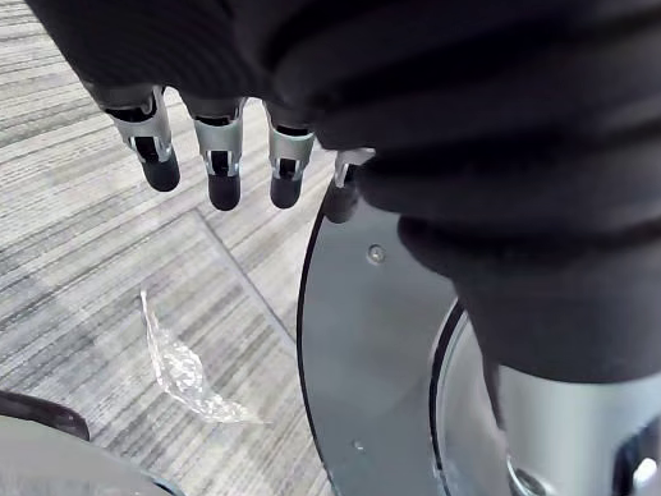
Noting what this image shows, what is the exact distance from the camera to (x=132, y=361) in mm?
388

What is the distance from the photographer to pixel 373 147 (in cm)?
6.5

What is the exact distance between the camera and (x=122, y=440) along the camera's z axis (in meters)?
0.364

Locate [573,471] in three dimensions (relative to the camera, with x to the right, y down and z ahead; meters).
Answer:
(0.059, 0.054, 0.097)

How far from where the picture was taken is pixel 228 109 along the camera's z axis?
4.97 inches

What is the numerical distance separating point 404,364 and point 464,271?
5.24 inches

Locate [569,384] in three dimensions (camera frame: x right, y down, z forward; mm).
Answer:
(43, 24, 72)

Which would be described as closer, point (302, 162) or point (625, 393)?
point (625, 393)

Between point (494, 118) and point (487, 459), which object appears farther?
point (487, 459)

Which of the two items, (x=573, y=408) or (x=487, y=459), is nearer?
(x=573, y=408)

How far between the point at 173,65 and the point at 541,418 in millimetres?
103

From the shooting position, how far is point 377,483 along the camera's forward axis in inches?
8.52

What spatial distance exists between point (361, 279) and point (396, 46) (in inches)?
5.90

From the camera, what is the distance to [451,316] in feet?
0.550

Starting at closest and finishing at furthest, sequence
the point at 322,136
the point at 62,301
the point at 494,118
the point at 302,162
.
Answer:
the point at 494,118
the point at 322,136
the point at 302,162
the point at 62,301

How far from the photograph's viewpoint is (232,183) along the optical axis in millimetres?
175

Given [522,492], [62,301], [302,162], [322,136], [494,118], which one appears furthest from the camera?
[62,301]

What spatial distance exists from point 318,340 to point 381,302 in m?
0.056

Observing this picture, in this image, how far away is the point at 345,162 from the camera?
0.151m

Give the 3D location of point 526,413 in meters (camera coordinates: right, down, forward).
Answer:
(0.042, 0.035, 0.085)

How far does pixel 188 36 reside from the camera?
0.067 metres
